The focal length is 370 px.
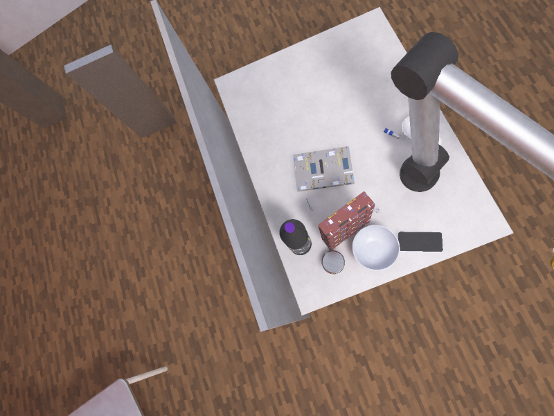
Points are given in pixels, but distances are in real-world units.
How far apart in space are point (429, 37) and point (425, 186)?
2.019 feet

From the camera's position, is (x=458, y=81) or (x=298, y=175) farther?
(x=298, y=175)

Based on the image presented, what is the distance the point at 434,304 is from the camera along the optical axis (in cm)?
205.1

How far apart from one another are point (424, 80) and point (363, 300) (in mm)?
1517

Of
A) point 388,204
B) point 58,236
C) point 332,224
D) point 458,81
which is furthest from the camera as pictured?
point 58,236

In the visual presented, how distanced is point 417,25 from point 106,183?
2.433 m

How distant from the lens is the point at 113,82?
82.59 inches

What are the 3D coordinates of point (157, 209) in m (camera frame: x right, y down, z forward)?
(-0.810, 0.007, 2.494)

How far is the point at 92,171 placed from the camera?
8.728 feet

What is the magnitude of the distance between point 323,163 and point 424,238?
47.7cm

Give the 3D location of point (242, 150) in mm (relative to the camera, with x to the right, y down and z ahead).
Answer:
(-149, -244, 1572)

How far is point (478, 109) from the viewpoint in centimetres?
88.6

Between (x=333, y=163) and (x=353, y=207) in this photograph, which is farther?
(x=333, y=163)

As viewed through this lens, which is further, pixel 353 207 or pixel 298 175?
pixel 298 175

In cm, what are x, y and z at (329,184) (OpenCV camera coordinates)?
(20.6, -9.1, 144.9)

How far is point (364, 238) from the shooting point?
137.6cm

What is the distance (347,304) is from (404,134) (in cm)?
109.7

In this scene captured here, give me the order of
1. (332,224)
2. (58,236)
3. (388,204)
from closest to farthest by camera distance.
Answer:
(332,224)
(388,204)
(58,236)

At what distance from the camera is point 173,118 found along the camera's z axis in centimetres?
260.0

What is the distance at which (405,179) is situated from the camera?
1386 millimetres

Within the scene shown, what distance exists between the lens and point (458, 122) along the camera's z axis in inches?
90.46

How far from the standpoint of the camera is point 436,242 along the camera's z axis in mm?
1334

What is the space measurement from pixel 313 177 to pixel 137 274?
59.43 inches
